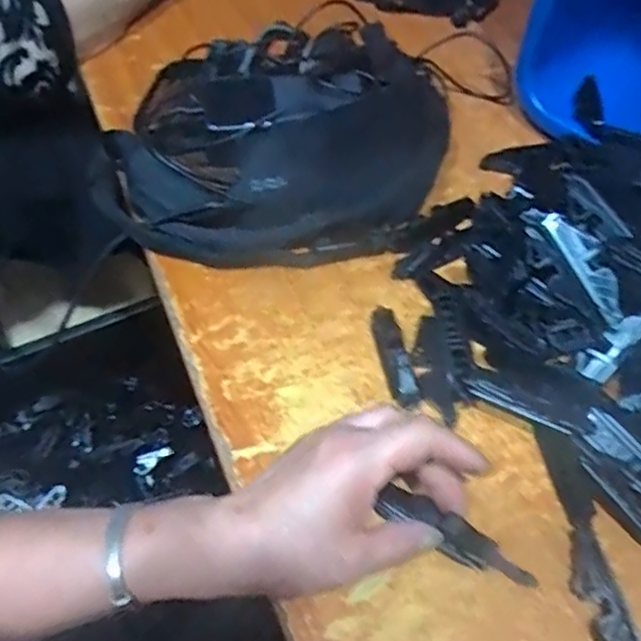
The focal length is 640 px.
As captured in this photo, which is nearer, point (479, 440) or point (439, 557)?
point (439, 557)

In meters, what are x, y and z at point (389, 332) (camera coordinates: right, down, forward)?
(0.046, 0.008, 0.427)

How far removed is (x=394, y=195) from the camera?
48.2 cm

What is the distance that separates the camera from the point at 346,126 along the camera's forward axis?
18.88 inches

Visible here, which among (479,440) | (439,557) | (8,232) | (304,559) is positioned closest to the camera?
(304,559)

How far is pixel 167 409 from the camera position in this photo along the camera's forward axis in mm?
843

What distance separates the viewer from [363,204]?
483 millimetres

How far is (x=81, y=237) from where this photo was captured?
2.751 feet

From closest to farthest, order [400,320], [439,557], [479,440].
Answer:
1. [439,557]
2. [479,440]
3. [400,320]

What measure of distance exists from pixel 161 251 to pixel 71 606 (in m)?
0.257

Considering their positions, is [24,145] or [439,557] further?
[24,145]

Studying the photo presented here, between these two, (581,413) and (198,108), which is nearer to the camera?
(581,413)

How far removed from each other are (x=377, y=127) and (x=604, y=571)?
330 mm

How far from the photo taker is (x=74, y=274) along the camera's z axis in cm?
90.4

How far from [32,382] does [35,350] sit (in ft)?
0.167

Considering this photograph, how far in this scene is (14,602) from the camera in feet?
0.981

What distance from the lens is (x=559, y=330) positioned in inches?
16.48

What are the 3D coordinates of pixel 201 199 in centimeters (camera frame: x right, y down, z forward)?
(-8.9, -9.1, 48.0)

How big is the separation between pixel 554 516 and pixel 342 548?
0.462ft

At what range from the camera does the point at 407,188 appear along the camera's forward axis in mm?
483

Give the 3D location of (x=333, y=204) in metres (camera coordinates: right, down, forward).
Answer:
(0.010, -0.087, 0.481)

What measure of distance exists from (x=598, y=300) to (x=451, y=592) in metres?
0.198

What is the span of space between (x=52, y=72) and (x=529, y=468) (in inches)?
21.59
